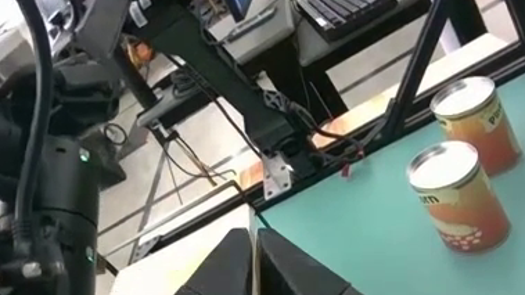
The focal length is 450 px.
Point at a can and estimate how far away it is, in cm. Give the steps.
Position in the image: (449, 180)
Edge pixels: (433, 145), (482, 251)
Apparent size = √((482 - 433)² + (251 - 145)²) = 117 px
Real size ≈ 11.7 cm
Distance from the camera = focal length × real size / apparent size = 450 × 11.7 / 117 = 45.0 cm
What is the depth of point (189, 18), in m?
0.511
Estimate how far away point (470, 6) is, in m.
1.662
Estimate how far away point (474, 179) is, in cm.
41.8
